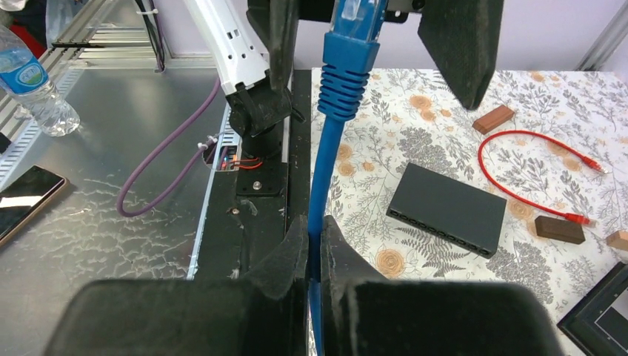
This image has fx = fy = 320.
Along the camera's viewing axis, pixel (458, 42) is 3.6 inches out.
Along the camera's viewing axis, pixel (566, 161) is 22.4 inches out.
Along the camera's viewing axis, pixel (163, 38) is 27.6 inches out.
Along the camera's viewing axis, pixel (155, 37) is 26.6 inches out.
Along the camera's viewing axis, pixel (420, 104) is 25.7 inches out.
